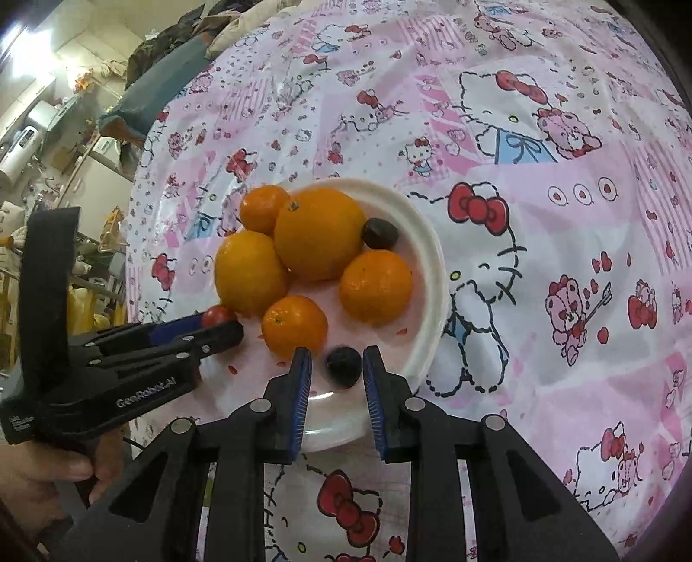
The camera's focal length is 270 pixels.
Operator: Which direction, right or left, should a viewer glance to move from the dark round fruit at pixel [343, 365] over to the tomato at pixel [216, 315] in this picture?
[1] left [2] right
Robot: 1
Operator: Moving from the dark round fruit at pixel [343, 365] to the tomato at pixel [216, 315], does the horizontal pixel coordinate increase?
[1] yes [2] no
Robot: 2
